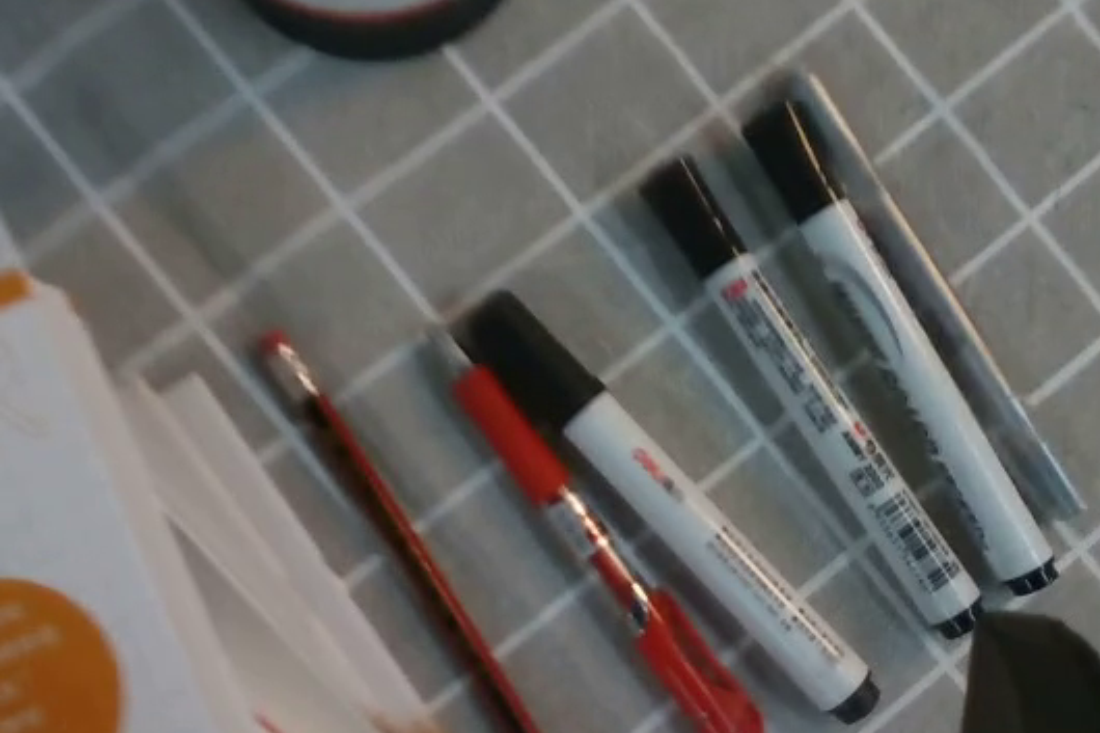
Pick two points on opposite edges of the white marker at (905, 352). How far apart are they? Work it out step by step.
Physical span ≈ 14.2 cm
Edges: (767, 111), (1040, 587)
Span in pixels = sqrt((1040 - 767)^2 + (587 - 111)^2) = 549 px
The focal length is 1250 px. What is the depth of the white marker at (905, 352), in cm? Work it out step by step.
Depth = focal length * physical span / span in pixels = 1250 * 14.2 / 549 = 32.3 cm
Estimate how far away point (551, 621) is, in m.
0.32
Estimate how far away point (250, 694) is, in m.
0.27
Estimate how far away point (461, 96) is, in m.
0.33
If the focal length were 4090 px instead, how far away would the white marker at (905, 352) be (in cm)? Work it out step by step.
Depth = focal length * physical span / span in pixels = 4090 * 14.2 / 549 = 105.8 cm
